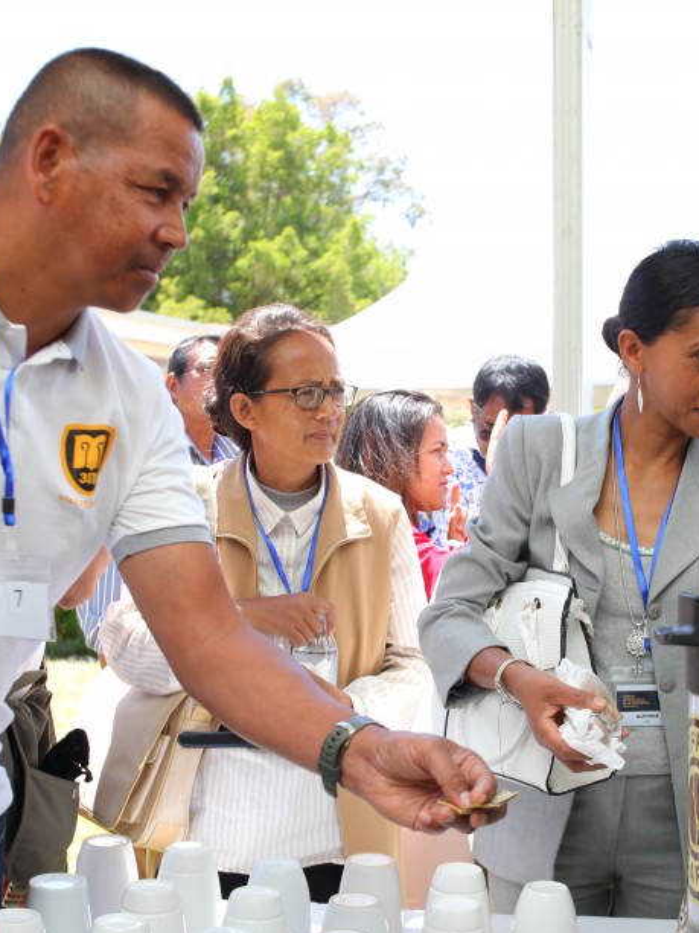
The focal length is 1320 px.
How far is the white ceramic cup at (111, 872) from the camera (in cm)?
203.1
